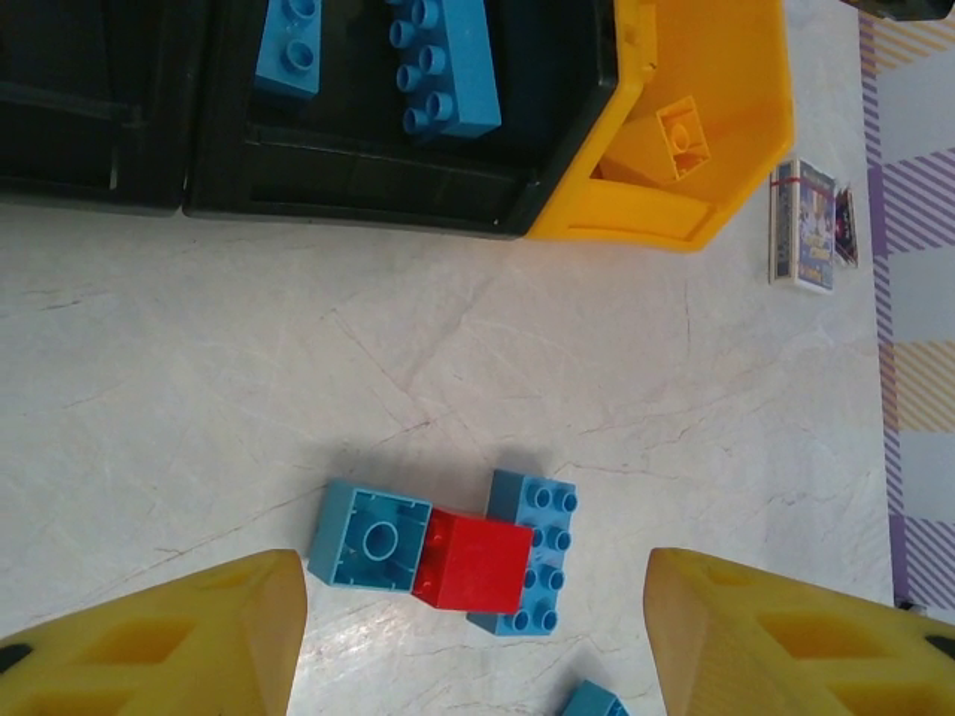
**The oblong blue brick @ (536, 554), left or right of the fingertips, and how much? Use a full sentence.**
The left/right gap between the gripper fingers and the oblong blue brick @ (536, 554) measures 2.7 centimeters to the right.

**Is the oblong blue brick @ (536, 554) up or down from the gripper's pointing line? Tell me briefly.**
It's down in the gripper's frame.

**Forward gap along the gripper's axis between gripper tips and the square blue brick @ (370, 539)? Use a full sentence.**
For the fingertips to be even with the square blue brick @ (370, 539), the arm must advance 8.2 centimeters.

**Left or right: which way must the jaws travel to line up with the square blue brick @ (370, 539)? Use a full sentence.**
To line up with the square blue brick @ (370, 539), the gripper must shift left.

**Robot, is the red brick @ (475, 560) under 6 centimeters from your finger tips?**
no

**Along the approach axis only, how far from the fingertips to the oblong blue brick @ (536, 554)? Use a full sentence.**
Moving straight along its axis, the tool tip reaches the level of the oblong blue brick @ (536, 554) after 11.2 centimeters.

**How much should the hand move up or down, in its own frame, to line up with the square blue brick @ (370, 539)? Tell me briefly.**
Move 6.8 centimeters down.

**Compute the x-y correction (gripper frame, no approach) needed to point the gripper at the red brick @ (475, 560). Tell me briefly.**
You'd move 0.2 centimeters to the right and 8.1 centimeters down.

